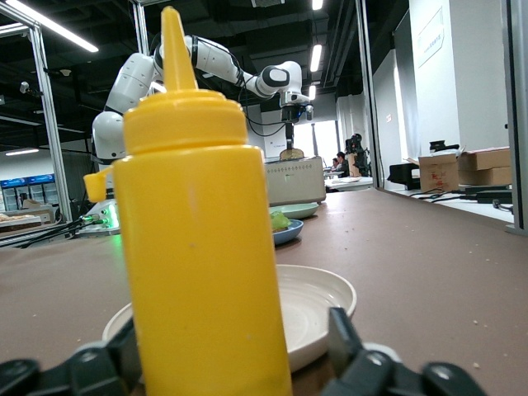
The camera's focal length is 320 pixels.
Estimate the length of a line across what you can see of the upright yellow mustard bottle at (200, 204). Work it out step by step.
True size ≈ 4.4 cm
Edges: (119, 215), (266, 196)
Apparent size = √((266 − 119)² + (215 − 196)²) = 148 px
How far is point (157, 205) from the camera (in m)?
0.08
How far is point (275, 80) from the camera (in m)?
1.20
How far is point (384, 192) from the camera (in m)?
1.39
